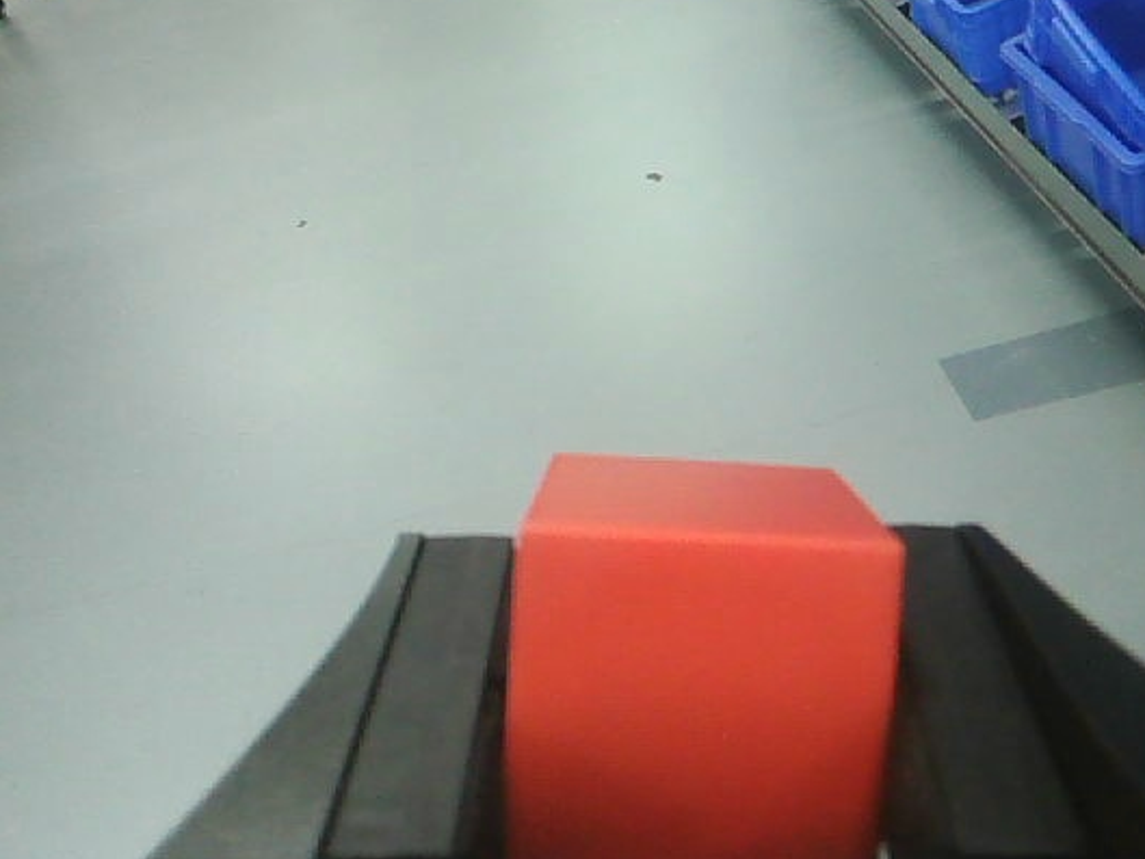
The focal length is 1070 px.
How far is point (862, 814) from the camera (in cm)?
7.3
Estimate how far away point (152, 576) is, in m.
1.41
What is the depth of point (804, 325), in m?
1.35
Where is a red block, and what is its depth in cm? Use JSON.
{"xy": [704, 613], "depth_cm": 9.5}
